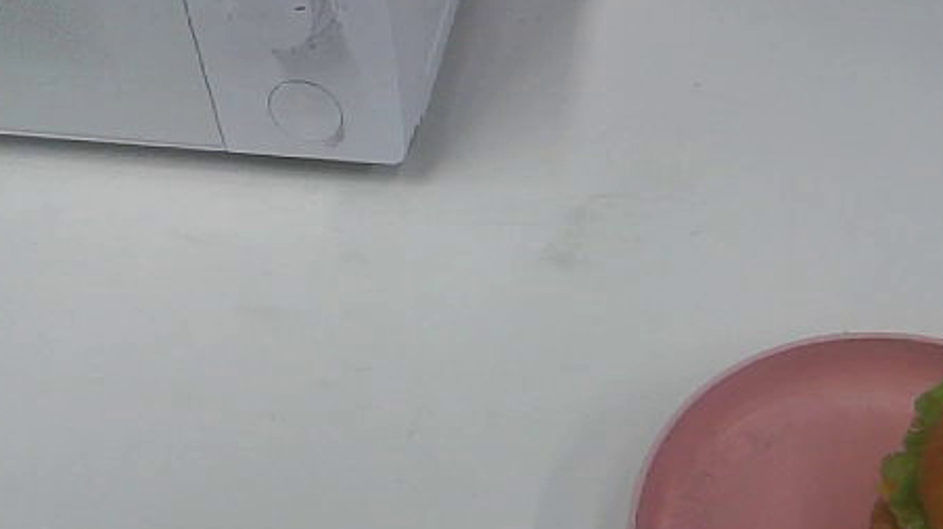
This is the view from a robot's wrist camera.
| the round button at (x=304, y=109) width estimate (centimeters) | 3.5 |
